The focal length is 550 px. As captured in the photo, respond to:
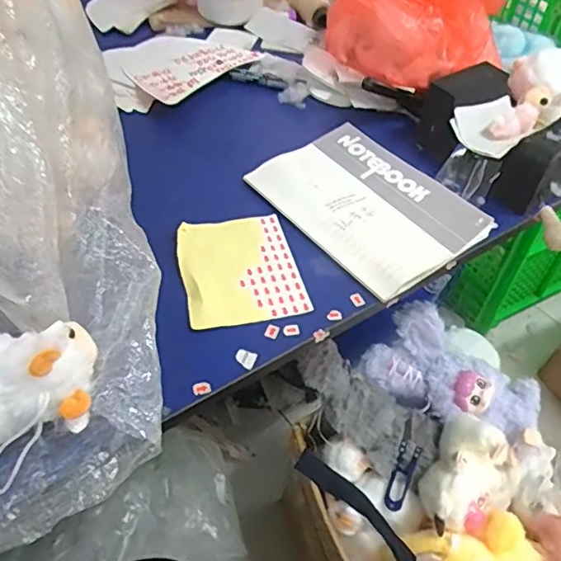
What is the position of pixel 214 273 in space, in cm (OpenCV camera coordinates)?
(-5.7, -0.6, 47.6)

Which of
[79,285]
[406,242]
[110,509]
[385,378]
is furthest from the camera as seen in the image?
[385,378]

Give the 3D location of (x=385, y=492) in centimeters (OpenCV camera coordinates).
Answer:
(12.4, 24.9, 65.1)

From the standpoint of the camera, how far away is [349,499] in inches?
25.74

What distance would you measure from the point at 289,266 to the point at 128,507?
303mm

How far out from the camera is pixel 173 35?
0.74 meters

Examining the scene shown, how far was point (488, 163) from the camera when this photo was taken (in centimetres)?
56.1

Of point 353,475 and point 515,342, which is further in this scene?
point 515,342

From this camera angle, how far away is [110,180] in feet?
1.42

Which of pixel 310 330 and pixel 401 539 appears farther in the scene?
pixel 401 539

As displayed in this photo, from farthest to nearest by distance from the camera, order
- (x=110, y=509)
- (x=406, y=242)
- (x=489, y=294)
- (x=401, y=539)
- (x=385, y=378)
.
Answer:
1. (x=489, y=294)
2. (x=385, y=378)
3. (x=401, y=539)
4. (x=110, y=509)
5. (x=406, y=242)

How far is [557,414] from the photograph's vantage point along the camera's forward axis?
3.278 feet

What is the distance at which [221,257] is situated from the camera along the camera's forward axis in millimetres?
488

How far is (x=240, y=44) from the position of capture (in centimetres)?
74.3

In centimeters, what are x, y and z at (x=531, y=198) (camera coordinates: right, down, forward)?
(24.3, -7.9, 53.5)

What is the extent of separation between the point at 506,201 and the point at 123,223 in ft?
1.21

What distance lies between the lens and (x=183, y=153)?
0.63 metres

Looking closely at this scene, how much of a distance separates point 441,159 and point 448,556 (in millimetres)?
424

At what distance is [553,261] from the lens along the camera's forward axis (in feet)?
3.41

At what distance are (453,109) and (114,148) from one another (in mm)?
338

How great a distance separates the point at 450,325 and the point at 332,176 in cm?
60.6

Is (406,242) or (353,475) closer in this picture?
(406,242)

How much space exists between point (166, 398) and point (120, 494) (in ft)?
0.85
